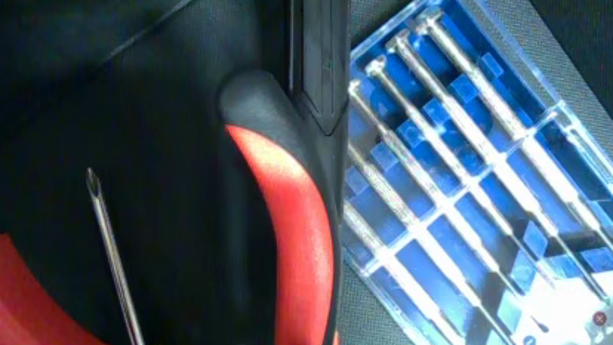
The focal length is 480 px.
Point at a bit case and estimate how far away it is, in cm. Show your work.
Pixel: (526, 268)
Edge pixels: (403, 328), (611, 164)
Apparent size = sqrt((611 - 403)^2 + (328 - 164)^2) = 265 px
Actual size: about 7.2 cm
Distance = focal length * actual size / apparent size = 480 * 7.2 / 265 = 13.0 cm
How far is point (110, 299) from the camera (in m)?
0.132
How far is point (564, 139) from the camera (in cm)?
13.2
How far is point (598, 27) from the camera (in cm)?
12.4
